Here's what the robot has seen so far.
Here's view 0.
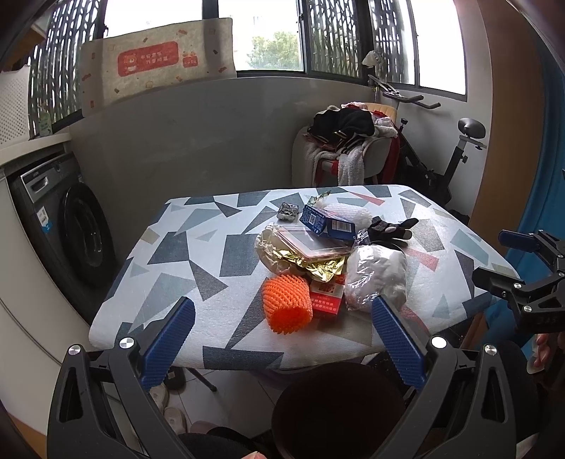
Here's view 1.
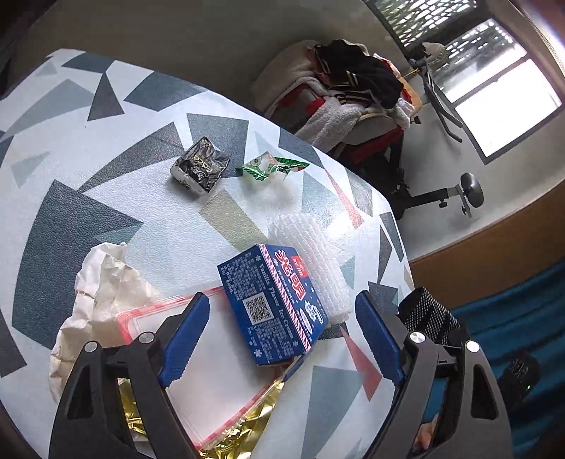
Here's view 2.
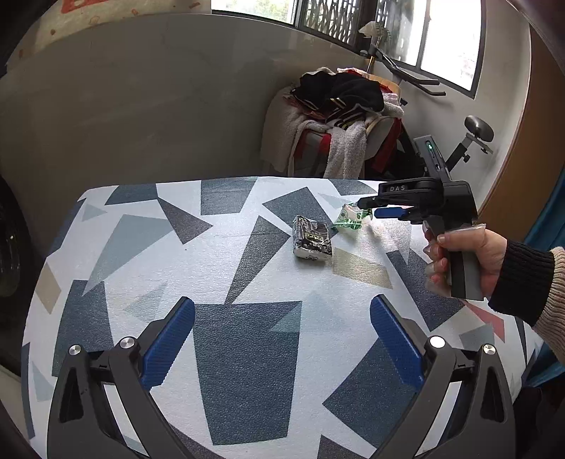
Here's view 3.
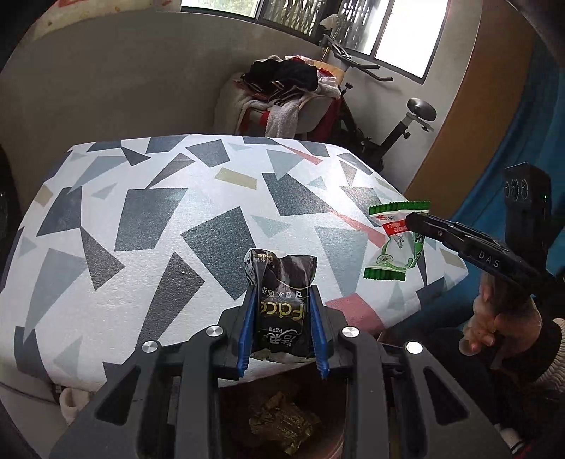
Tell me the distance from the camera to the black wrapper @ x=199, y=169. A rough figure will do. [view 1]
around 0.21 m
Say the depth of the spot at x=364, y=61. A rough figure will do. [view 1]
around 0.69 m
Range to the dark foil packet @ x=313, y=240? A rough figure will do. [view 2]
around 0.28 m
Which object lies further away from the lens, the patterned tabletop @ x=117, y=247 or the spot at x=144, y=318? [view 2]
the patterned tabletop @ x=117, y=247
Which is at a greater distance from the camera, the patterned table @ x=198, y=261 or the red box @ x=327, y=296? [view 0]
the patterned table
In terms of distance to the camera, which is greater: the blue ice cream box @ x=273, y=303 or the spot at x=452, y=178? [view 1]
the spot at x=452, y=178
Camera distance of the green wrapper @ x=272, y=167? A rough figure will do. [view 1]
around 0.26 m
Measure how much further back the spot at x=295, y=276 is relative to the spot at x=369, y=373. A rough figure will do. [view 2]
around 0.08 m
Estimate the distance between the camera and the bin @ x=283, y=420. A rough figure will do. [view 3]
around 0.32 m
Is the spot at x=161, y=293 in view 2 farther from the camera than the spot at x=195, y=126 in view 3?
no
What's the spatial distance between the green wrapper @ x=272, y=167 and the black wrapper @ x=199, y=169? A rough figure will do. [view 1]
around 0.09 m
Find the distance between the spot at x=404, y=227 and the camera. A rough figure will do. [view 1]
around 1.34 m
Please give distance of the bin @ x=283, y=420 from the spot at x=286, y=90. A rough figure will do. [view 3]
around 1.28 m
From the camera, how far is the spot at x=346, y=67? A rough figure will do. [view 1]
around 0.71 m
